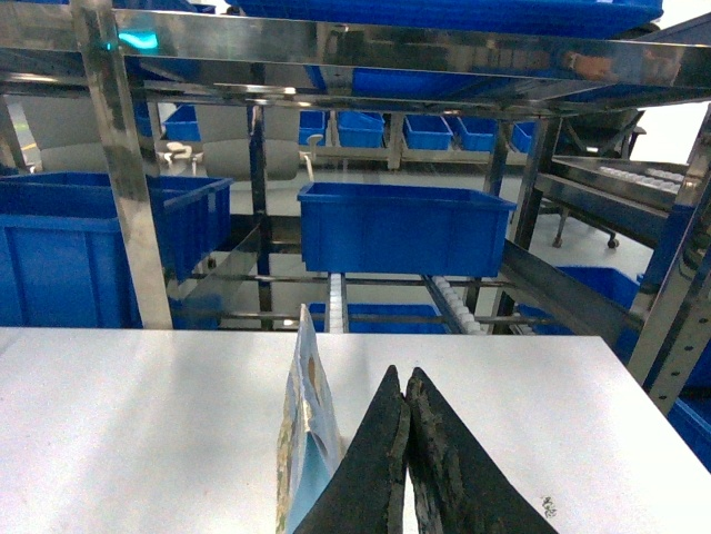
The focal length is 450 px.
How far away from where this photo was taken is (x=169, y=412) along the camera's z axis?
0.447 metres

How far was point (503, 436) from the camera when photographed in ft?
1.438

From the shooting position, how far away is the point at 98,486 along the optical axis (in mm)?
374

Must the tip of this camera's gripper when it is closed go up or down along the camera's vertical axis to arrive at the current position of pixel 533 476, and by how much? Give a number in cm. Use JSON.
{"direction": "down", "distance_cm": 15.7}

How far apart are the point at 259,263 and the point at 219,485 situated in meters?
0.964

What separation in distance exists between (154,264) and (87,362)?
134 mm

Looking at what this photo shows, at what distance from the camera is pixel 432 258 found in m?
1.001

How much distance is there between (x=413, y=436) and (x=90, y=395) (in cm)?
49.0

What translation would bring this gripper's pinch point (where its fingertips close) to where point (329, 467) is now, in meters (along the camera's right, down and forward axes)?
(-0.029, 0.089, 0.160)

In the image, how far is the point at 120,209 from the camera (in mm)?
481

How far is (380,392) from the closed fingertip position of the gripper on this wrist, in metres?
0.014

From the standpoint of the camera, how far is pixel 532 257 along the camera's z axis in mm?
1011

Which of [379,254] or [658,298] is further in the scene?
[379,254]

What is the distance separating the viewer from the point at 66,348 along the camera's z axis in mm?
519

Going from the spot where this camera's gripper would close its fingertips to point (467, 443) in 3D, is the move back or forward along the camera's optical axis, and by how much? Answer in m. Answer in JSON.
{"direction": "back", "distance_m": 0.026}

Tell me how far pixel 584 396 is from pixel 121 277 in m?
0.608

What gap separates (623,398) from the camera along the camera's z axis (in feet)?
1.622

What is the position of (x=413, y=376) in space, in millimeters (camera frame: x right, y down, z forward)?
(11, 21, 95)

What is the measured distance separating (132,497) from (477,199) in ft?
3.440

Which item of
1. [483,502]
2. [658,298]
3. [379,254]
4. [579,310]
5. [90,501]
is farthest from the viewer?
[379,254]

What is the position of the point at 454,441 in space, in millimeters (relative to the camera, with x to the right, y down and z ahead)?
(15, 28, 75)

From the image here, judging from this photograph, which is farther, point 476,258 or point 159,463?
point 476,258

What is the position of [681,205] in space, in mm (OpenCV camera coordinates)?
(392, -89, 544)

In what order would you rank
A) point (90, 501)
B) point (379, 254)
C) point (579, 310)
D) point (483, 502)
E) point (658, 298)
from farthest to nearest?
point (379, 254) > point (579, 310) > point (658, 298) > point (90, 501) > point (483, 502)

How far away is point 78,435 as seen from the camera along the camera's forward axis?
41.8 centimetres

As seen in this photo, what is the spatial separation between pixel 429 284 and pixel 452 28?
2.061ft

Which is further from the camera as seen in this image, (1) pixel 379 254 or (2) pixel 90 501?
(1) pixel 379 254
